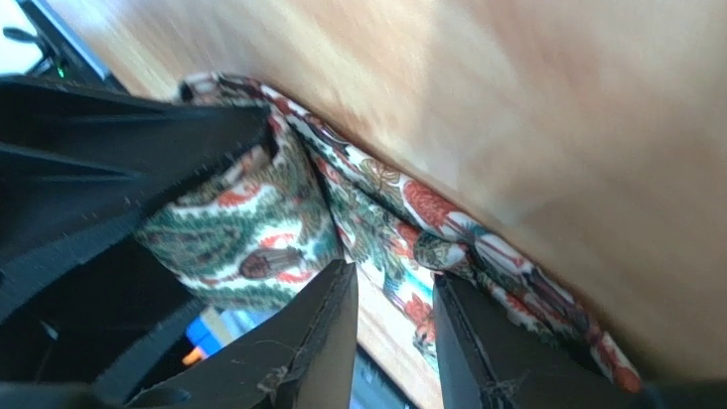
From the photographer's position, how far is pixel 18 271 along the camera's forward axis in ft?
0.52

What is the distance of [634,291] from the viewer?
9.7 cm

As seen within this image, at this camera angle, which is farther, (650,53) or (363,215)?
(363,215)

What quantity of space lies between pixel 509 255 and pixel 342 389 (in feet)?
0.13

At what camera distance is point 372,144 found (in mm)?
145

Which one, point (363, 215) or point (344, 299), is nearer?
point (344, 299)

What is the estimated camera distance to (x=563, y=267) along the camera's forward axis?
0.11 metres

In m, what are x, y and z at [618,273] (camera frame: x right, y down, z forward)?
(0.040, 0.011, 0.098)

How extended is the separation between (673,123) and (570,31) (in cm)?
1.6

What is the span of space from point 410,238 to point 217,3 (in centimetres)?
8.2

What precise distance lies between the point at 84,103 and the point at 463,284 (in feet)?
0.41

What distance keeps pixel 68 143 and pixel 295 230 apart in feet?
0.23

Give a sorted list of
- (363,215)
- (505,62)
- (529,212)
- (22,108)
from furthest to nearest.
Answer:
(22,108)
(363,215)
(529,212)
(505,62)

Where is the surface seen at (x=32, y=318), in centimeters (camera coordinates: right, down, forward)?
(-10.1, 3.5, 20.2)

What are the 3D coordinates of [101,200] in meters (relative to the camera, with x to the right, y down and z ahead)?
(-0.067, -0.001, 0.168)

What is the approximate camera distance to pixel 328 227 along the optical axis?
180mm

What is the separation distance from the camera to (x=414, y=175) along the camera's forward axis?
0.454 feet

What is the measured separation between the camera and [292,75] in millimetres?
160

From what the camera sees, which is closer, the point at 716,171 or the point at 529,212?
the point at 716,171

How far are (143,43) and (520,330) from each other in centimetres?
24.3

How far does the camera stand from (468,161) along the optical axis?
4.49 inches

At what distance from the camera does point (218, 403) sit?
7.0 centimetres

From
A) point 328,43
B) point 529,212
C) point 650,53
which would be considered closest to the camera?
point 650,53
